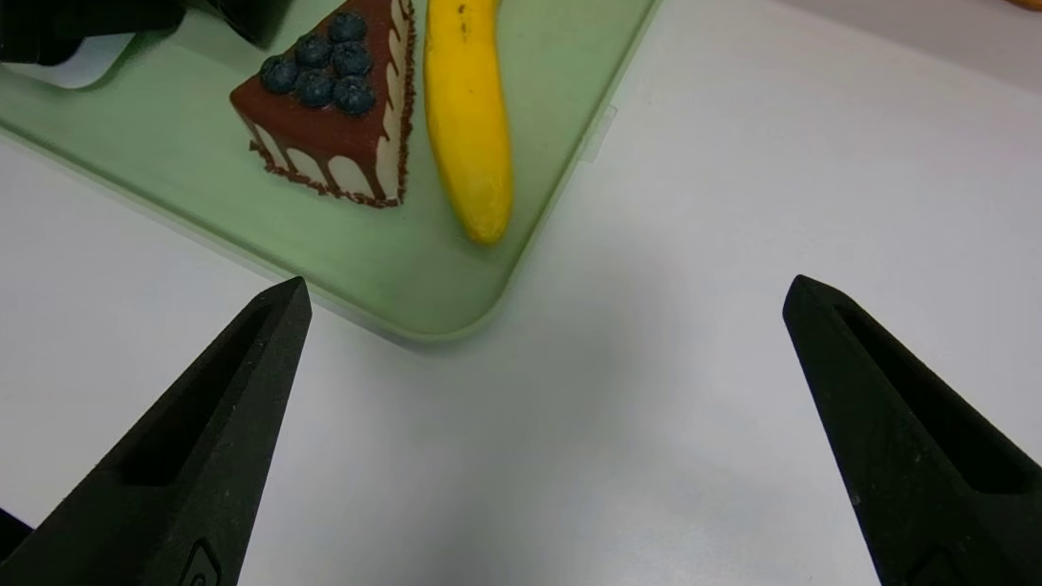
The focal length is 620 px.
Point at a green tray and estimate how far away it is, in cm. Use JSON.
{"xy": [148, 129], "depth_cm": 29.9}
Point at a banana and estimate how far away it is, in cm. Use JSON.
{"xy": [467, 112], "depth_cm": 25.0}
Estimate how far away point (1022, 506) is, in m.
0.067
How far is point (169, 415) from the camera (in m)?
0.087
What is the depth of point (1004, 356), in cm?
25.0
